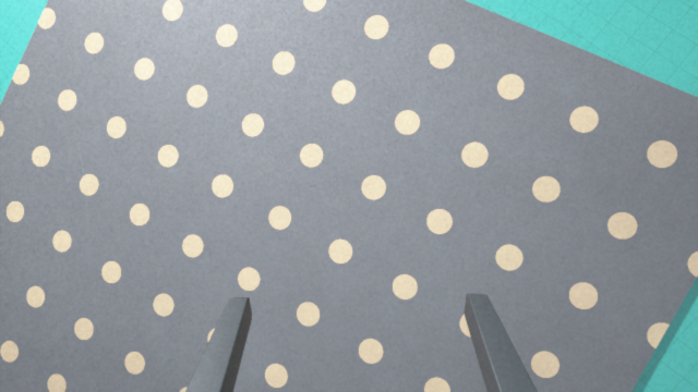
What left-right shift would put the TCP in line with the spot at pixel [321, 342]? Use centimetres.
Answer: left by 1.5
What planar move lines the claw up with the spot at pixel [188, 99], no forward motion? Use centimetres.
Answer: left by 7.8; up by 4.3
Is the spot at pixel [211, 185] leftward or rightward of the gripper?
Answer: left
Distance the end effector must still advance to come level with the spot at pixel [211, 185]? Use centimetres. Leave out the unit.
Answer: 6.6
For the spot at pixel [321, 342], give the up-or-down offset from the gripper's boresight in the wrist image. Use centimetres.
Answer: down by 4.3
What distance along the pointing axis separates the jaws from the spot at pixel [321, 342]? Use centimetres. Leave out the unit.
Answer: 2.2
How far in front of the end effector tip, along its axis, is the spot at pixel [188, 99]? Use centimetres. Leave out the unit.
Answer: 8.9
